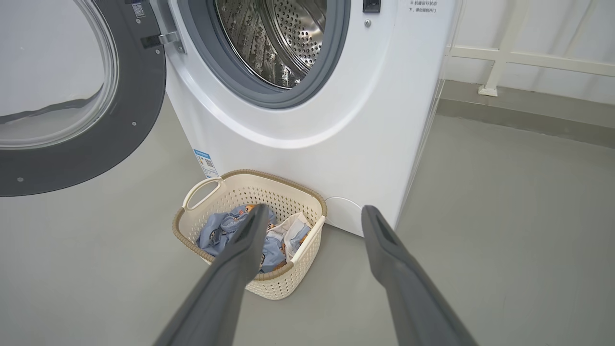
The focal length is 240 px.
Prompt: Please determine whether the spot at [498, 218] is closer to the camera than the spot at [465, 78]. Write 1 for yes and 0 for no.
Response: 1

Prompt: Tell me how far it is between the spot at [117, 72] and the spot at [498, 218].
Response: Around 86.2cm.

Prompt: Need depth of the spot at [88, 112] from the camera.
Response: Somewhere near 40.4cm.

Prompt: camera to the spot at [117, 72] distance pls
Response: Looks like 40.4cm.

